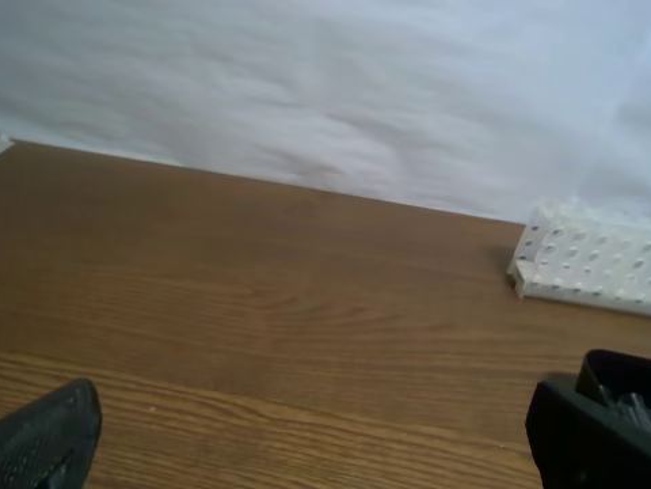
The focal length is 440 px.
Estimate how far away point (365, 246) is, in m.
0.512
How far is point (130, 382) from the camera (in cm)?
30.6
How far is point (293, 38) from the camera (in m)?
0.546
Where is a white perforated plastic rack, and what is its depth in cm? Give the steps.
Pixel: (601, 258)
Edge pixels: (612, 307), (627, 216)
Size in the image = sqrt((627 - 612)^2 + (307 - 216)^2) = 92 px
Actual size ≈ 9.5 cm
Depth = focal length * actual size / size in the image = 440 * 9.5 / 92 = 45.4 cm
